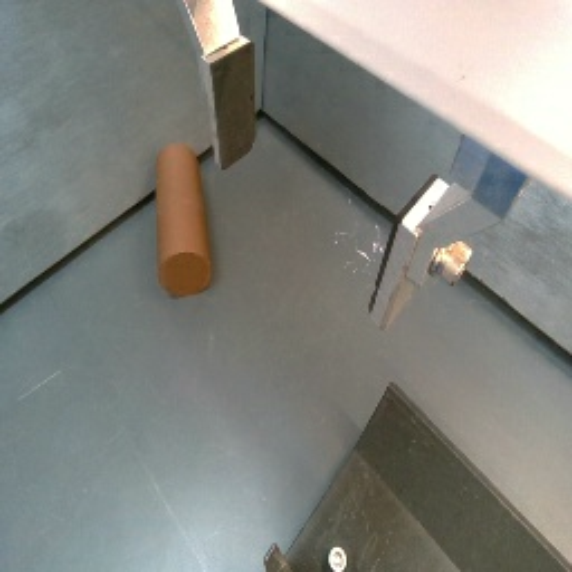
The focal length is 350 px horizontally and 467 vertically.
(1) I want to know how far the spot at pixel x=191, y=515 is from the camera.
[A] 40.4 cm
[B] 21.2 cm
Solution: B
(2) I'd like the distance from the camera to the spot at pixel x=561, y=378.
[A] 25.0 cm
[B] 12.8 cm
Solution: A
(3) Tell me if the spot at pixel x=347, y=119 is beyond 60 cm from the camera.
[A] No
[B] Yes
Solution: A
